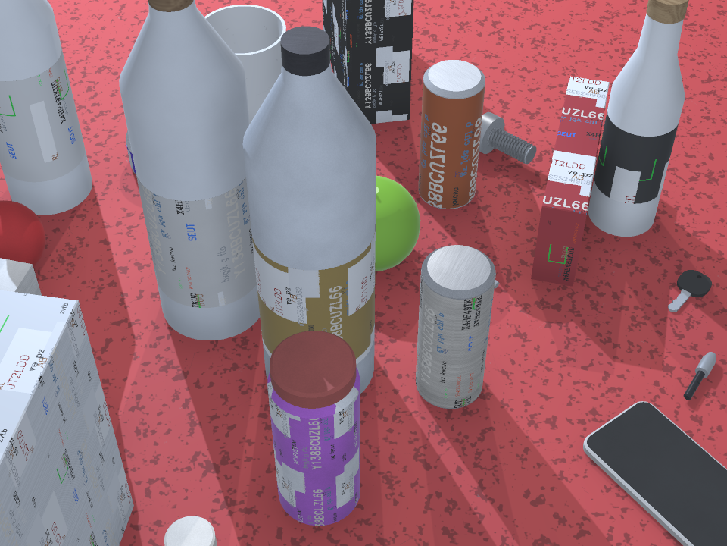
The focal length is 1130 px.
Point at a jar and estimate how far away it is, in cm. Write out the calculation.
Pixel: (316, 426)
Edges: (272, 429), (360, 426)
Size in the image = √((360 − 272)² + (429 − 426)²) = 88 px
Actual size ≈ 5.8 cm
Depth = focal length × actual size ÷ size in the image = 1130 × 5.8 ÷ 88 = 74.5 cm
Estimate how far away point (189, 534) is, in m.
0.72
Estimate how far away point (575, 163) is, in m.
0.95
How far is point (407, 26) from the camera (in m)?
1.05
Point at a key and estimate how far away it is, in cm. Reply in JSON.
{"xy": [690, 287], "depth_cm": 96.4}
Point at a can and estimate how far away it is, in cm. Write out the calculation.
Pixel: (450, 133)
Edges: (448, 209), (455, 59)
Size in the image = √((455 − 448)² + (209 − 59)²) = 150 px
Actual size ≈ 13.8 cm
Depth = focal length × actual size ÷ size in the image = 1130 × 13.8 ÷ 150 = 104.0 cm
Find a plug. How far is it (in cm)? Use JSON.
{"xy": [700, 373], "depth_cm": 89.3}
